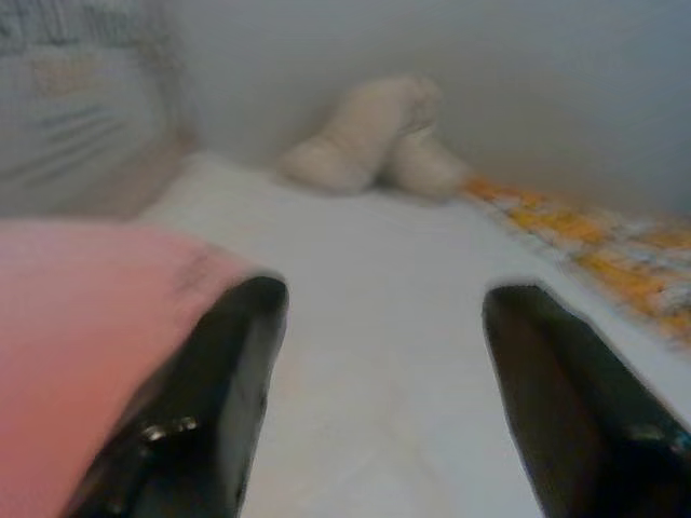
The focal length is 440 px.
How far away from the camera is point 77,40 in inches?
22.86

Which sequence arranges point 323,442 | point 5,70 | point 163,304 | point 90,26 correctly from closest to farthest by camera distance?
point 163,304, point 323,442, point 5,70, point 90,26

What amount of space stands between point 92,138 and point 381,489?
0.594 metres

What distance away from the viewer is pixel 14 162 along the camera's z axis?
1.459 ft

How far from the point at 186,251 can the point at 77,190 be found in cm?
33.2

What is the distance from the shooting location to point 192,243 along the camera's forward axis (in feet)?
1.177

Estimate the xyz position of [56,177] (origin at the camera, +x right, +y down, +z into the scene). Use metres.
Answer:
(-0.352, -0.099, 0.522)

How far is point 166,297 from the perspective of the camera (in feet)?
0.957

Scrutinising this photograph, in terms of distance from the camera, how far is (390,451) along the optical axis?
34.8cm

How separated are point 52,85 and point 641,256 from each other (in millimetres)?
1109

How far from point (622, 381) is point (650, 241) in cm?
125.6

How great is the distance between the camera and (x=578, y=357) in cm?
6.9

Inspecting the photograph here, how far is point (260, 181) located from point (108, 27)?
1.254 ft

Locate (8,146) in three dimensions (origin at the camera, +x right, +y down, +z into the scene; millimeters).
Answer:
(-343, -114, 436)

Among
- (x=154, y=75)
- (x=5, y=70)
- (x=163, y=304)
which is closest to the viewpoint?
(x=163, y=304)

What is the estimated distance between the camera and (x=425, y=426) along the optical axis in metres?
0.382

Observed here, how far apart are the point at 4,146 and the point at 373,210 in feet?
2.039

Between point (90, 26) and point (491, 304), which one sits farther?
point (90, 26)

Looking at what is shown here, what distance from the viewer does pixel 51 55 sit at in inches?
20.28

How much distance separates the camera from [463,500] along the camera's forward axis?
31.9 cm

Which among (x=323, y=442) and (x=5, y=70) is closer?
(x=323, y=442)

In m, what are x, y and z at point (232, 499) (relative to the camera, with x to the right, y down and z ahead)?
(-0.019, 0.039, 0.071)

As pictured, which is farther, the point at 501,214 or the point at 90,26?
the point at 501,214
